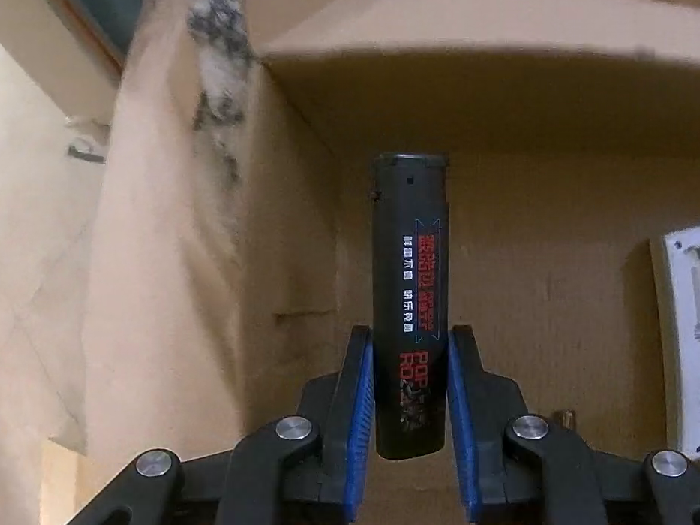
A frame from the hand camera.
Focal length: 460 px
1. For a two-finger grasp, how wide is the black tube @ (410, 300), in cm? Digits only.
1.9
